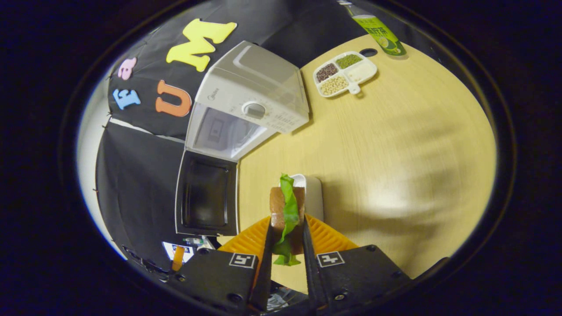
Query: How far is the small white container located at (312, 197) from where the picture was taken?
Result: 202 mm.
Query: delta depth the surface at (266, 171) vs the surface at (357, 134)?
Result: 196 mm.
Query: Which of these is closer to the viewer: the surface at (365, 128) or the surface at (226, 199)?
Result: The surface at (365, 128).
